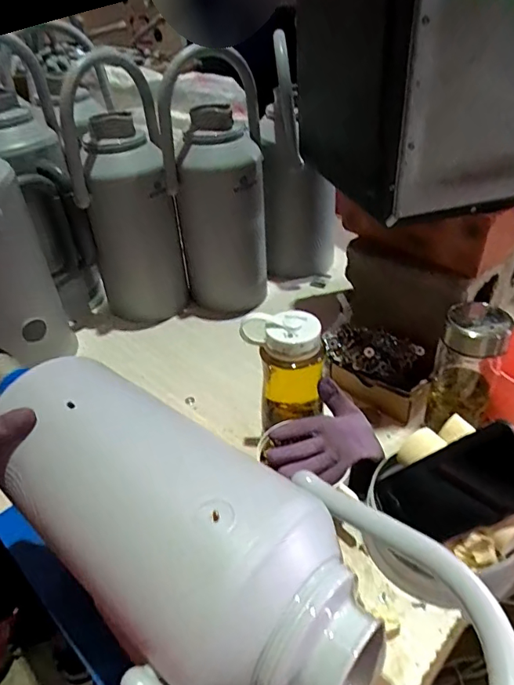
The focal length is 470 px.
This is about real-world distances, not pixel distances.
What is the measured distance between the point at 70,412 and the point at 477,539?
395mm

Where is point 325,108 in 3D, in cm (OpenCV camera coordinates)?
(11.2, -38.2, 77.0)

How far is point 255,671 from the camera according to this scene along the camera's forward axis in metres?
0.28

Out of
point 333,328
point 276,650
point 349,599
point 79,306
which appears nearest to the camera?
point 276,650

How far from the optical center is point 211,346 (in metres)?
0.85

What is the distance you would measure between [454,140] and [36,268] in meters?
0.65

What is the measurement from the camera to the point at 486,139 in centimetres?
49.0

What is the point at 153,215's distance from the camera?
2.731ft

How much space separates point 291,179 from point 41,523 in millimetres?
695

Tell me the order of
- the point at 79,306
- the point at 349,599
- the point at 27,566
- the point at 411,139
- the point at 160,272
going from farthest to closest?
the point at 160,272, the point at 79,306, the point at 27,566, the point at 411,139, the point at 349,599

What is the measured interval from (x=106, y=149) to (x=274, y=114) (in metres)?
0.29

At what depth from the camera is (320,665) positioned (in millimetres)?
277

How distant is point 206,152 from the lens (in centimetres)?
70.6

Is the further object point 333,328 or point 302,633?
point 333,328

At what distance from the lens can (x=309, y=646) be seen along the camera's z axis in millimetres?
280

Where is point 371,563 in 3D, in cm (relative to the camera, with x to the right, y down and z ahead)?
(12.5, 24.1, 51.5)

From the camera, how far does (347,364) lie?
2.292ft

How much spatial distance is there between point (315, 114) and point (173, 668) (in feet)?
2.50

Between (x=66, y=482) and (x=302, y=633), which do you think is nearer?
(x=302, y=633)

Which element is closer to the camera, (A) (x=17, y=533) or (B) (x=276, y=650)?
(B) (x=276, y=650)

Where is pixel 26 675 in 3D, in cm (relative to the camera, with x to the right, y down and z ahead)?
(-49.5, 71.4, 101.2)

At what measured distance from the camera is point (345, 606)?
300 millimetres

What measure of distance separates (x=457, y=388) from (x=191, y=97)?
758 millimetres
